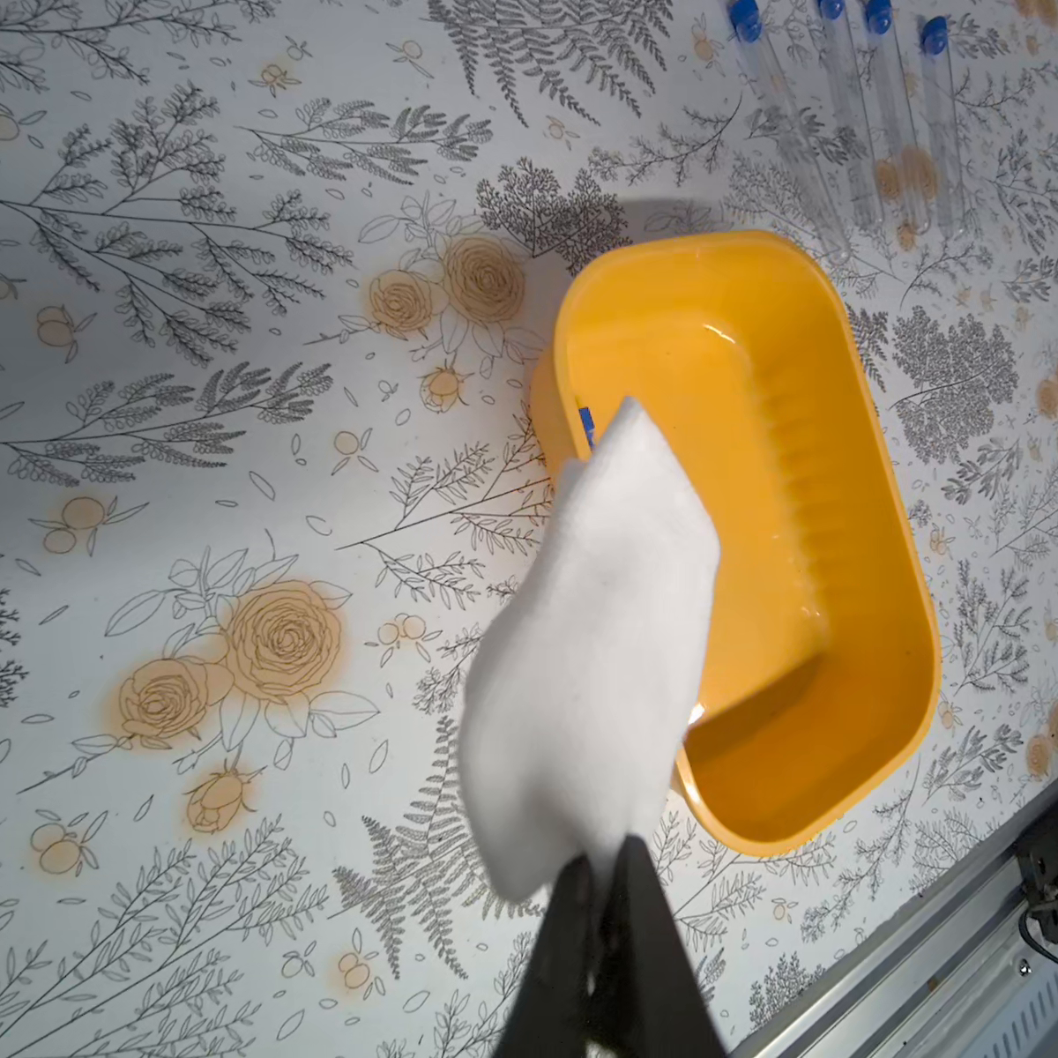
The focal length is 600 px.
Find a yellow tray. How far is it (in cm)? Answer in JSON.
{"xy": [704, 324], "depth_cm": 33.1}
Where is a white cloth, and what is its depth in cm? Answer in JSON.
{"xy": [627, 501], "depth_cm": 11.3}
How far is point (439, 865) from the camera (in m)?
0.248
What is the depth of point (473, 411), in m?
0.274
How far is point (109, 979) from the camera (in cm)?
19.9
